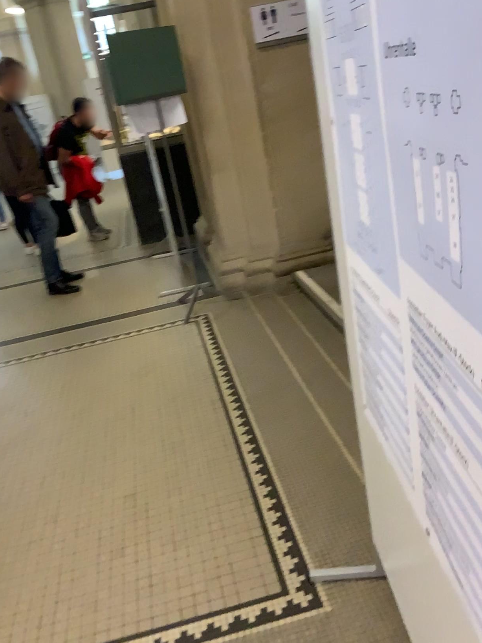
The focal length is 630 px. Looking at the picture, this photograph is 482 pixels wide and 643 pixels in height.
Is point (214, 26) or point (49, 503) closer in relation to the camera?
point (49, 503)

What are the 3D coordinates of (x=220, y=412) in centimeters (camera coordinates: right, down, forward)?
(-10, 44, 301)

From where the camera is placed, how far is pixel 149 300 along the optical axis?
190 inches

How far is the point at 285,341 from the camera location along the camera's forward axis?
12.0ft

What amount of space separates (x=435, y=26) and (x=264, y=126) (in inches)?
146

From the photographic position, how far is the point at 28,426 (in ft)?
10.6

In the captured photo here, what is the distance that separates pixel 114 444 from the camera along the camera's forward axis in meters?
2.90

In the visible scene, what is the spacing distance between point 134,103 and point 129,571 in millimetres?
2972

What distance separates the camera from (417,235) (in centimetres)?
79

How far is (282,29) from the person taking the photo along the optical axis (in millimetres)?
3909

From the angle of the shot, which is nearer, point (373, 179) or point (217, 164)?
point (373, 179)

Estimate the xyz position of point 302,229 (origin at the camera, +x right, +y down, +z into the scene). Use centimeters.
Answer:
(43, -64, 438)

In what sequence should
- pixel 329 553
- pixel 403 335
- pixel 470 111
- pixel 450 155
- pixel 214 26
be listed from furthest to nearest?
pixel 214 26 → pixel 329 553 → pixel 403 335 → pixel 450 155 → pixel 470 111

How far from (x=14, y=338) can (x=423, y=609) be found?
389cm

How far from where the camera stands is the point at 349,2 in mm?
917

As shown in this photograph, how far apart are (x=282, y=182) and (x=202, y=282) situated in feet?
3.63

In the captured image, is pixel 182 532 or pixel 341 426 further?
pixel 341 426

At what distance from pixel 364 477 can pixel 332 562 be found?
1.39ft

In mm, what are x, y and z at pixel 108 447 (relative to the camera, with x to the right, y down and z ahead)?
(-610, 581, 2889)

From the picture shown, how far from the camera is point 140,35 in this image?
12.9ft

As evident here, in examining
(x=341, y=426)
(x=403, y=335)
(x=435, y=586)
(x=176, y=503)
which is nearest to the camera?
(x=403, y=335)

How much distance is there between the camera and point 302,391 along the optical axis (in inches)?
120

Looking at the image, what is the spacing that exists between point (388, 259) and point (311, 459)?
1.65m
